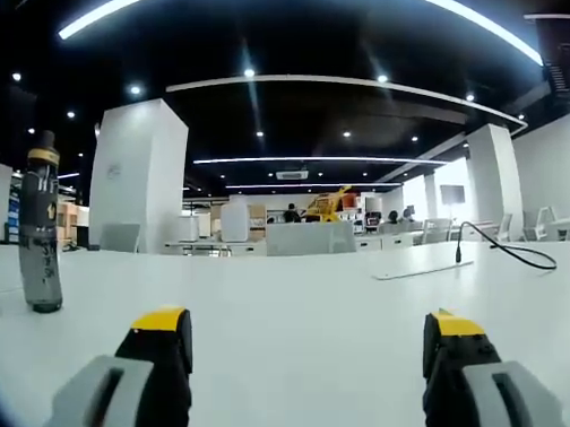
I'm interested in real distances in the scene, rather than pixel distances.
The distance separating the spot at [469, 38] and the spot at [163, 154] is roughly 13.5 ft.
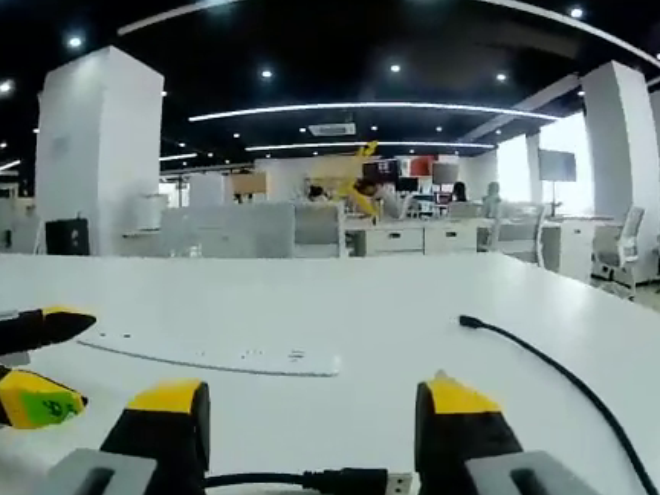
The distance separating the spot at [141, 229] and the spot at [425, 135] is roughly 16.5 ft.
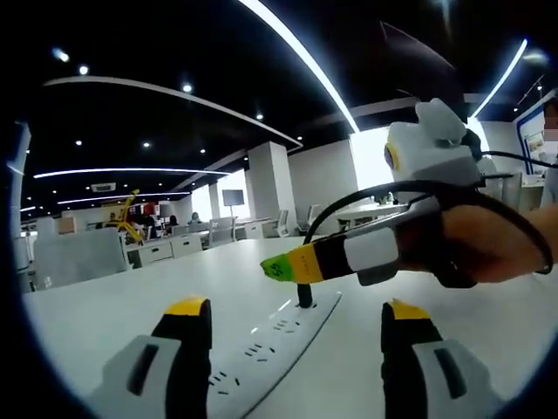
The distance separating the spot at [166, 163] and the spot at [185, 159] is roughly 2.0 ft.
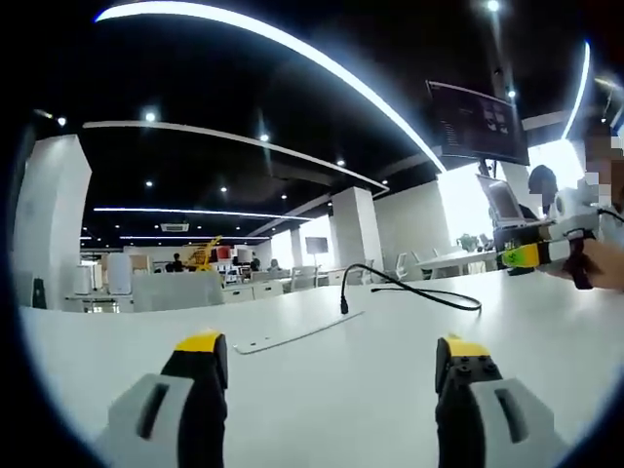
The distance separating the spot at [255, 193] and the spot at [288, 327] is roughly 15.8 ft.
